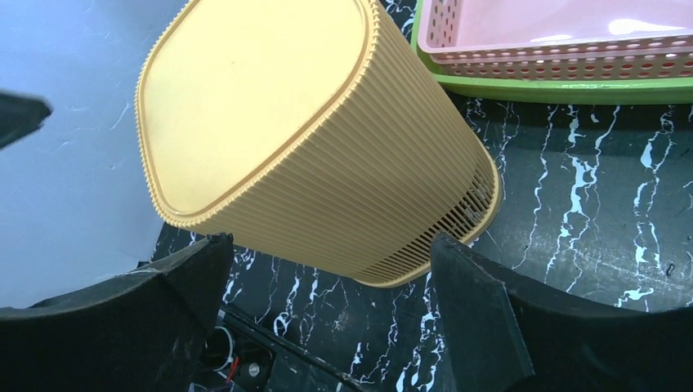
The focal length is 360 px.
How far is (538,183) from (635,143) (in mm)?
99

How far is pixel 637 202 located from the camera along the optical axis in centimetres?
35.2

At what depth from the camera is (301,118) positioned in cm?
19.8

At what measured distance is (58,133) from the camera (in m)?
0.58

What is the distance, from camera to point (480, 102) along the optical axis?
0.46 m

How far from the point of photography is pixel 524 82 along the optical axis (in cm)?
36.0

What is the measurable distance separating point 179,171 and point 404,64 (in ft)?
0.54

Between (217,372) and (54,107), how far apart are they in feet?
1.63

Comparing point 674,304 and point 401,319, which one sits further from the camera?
point 401,319

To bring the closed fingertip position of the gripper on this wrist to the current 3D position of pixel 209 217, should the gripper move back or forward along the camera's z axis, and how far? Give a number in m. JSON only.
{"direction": "forward", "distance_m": 0.066}

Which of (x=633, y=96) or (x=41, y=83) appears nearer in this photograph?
(x=633, y=96)

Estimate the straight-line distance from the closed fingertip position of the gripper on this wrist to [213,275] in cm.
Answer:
4.7

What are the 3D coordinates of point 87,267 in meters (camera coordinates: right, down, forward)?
(-0.482, 0.126, 0.652)

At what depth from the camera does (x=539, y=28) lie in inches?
15.47

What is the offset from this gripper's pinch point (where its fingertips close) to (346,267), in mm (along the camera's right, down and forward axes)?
(8, 49, 198)

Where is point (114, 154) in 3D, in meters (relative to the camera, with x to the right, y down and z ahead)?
(-0.430, -0.083, 0.648)

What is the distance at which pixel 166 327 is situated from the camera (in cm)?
9.5

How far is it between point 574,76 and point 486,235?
0.19 metres

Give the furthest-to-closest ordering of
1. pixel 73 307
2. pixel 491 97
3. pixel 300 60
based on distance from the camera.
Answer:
1. pixel 491 97
2. pixel 300 60
3. pixel 73 307

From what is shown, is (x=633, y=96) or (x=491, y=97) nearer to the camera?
(x=633, y=96)

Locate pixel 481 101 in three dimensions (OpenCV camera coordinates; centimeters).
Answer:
(17.5, -12.8, 46.0)

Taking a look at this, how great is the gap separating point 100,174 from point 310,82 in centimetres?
61.0

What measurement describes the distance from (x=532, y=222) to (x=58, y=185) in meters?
0.72

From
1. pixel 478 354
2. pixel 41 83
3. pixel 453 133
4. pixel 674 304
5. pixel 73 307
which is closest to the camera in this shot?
pixel 73 307

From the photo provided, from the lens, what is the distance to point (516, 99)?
0.40 meters

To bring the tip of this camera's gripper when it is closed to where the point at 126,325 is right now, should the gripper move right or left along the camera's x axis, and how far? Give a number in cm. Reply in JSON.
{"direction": "left", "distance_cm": 4.1}

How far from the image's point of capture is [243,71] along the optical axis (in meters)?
0.24
